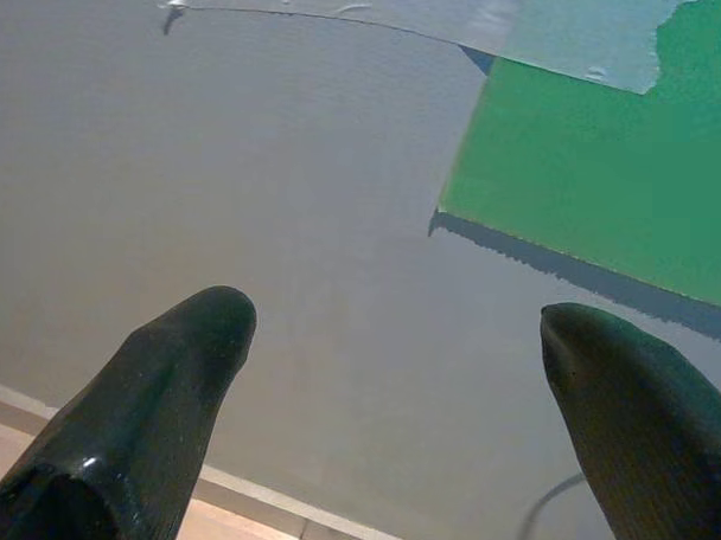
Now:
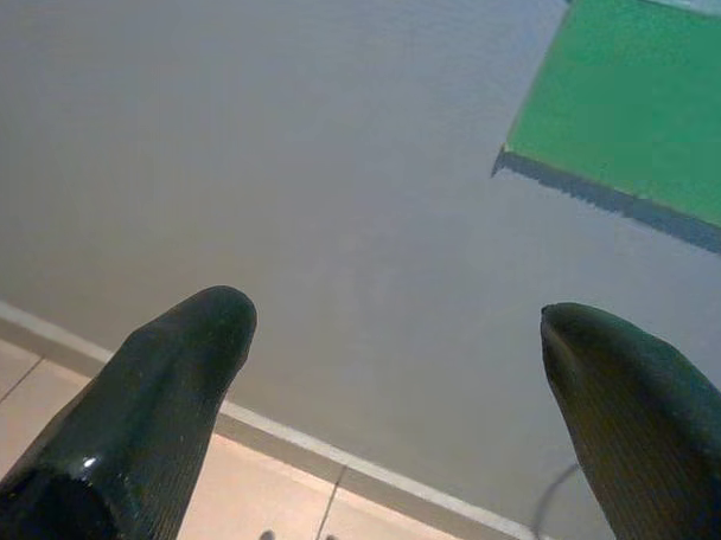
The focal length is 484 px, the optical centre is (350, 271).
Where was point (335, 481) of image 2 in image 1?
[298, 535]
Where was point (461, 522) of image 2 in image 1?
out of view
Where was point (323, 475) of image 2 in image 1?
[285, 529]
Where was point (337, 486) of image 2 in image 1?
[300, 539]
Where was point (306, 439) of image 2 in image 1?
[266, 493]
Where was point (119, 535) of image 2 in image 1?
on the gripper
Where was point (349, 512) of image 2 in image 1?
out of view
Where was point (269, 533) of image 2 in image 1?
out of view
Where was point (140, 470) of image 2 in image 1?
on the gripper
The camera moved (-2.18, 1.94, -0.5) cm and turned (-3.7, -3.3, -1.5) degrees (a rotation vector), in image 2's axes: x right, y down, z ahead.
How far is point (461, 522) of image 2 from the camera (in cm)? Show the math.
Same point in image 1: out of view, so can't triangulate
Depth by eye: about 72.6 cm
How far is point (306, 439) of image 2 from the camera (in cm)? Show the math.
Same point in image 1: (266, 493)
Lens distortion: small
Corrected for the turn = (266, 493) rotated by (3.7, 3.3, 1.5) degrees = (291, 453)
Parallax in x = 291 - 306 = -15 px
Pixels from centre = 291 - 350 = -59 px
Depth = (focal length * move right - pixels from centre * move ahead) / parallax = (484 * (-2.18) - (-59) * (-0.5)) / (-15) = (-1055.12 - 29.5) / (-15) = -1084.62 / (-15) = 72.3 cm
